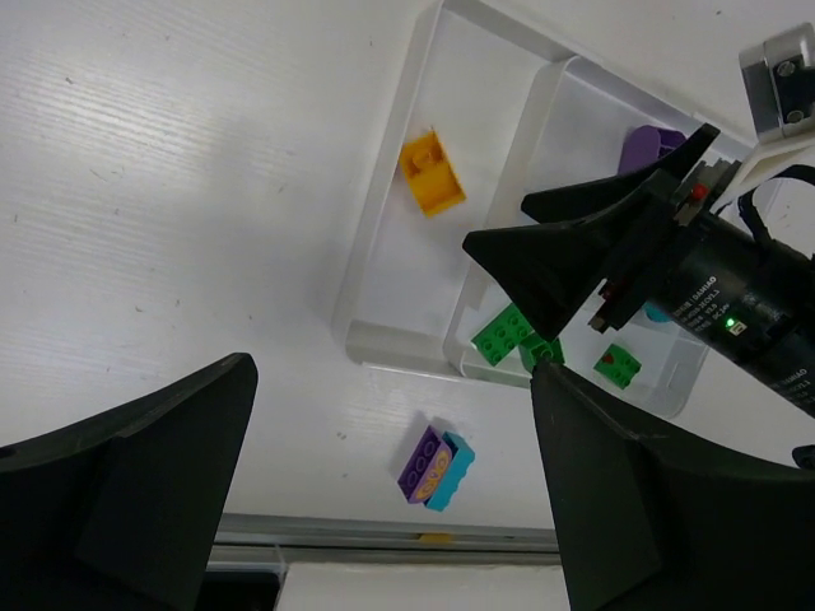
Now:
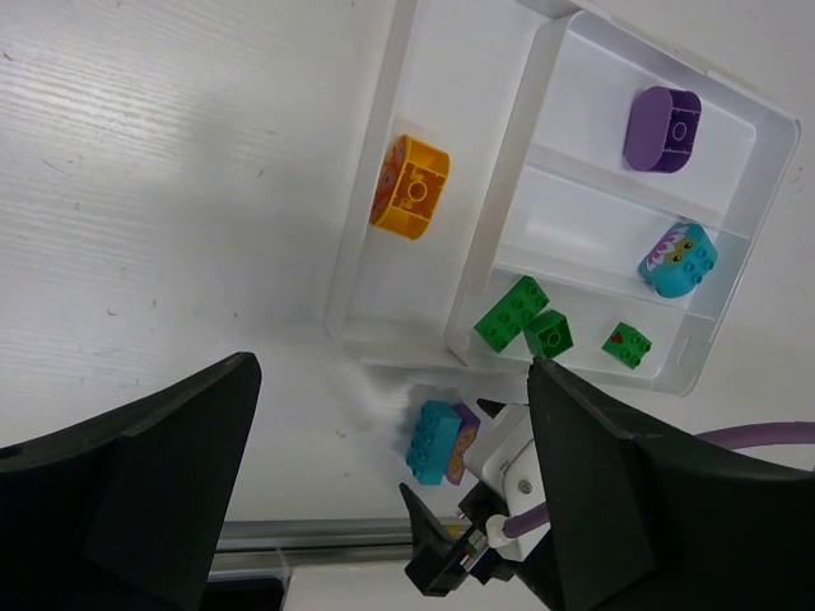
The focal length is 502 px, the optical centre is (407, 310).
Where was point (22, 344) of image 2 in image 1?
[57, 333]
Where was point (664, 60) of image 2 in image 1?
[653, 102]
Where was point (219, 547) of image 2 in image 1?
[218, 541]
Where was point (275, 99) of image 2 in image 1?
[297, 124]
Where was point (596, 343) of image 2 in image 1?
[588, 362]
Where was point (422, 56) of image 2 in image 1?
[431, 91]
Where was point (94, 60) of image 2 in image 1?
[142, 85]
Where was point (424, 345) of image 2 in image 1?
[424, 355]
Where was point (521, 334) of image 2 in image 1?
[516, 349]
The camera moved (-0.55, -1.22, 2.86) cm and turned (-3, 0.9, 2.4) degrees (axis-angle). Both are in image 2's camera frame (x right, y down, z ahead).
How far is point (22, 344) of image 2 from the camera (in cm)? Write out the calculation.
Same point in image 1: (57, 333)
Lens distortion: small
With the camera's turn undone = (57, 333) rotated by (3, -0.9, -2.4) degrees = (47, 322)
Parallax in x = 47 − 22 = 25 px
Pixels from centre = 47 − 407 = -360 px
Depth = (focal length × move right − pixels from centre × move ahead) / parallax = (502 × (-0.55) − (-360) × 2.86) / 25 = (-276.1 − (-1029.6)) / 25 = 753.5 / 25 = 30.1 cm
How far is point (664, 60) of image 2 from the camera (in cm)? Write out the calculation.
Same point in image 1: (653, 102)
Lens distortion: small
With the camera's turn undone = (653, 102) rotated by (3, -0.9, -2.4) degrees = (639, 62)
Parallax in x = 639 − 664 = -25 px
Pixels from centre = 639 − 407 = 232 px
Depth = (focal length × move right − pixels from centre × move ahead) / parallax = (502 × (-0.55) − 232 × 2.86) / (-25) = (-276.1 − 663.52) / (-25) = -939.62 / (-25) = 37.6 cm
